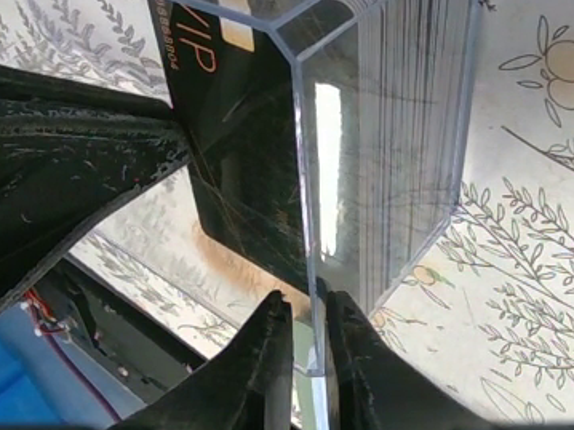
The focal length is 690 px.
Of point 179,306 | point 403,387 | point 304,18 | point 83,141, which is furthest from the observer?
point 179,306

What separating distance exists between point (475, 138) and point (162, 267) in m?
0.229

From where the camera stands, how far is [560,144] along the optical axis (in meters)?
0.156

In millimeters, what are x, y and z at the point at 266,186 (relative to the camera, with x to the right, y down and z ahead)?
(-4, -6, 147)

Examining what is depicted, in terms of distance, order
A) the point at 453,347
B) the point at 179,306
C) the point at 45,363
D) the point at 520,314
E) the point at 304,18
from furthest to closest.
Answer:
the point at 45,363, the point at 179,306, the point at 453,347, the point at 520,314, the point at 304,18

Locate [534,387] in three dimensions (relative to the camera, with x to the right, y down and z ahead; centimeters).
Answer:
(7.8, 5.5, 21.5)

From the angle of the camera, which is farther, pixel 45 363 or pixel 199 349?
pixel 45 363

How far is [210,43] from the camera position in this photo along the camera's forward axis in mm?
134

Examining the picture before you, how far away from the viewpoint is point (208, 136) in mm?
154

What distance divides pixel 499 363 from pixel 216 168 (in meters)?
0.120

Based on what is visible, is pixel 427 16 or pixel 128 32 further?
pixel 128 32

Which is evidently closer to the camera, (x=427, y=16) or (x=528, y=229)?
(x=427, y=16)

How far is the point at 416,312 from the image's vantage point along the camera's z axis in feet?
0.770

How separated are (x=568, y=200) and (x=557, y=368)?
0.065 metres

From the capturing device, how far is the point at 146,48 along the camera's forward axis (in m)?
0.248

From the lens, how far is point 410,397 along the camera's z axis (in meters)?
0.087

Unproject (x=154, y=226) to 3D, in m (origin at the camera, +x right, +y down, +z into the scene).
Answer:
(-0.064, 0.005, 0.339)

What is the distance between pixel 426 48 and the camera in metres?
0.135

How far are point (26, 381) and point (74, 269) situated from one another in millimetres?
448

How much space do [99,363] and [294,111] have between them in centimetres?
50.9

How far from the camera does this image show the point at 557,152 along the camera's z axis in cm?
15.8

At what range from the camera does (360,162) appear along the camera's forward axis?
0.443 feet

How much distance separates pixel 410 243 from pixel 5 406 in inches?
31.77
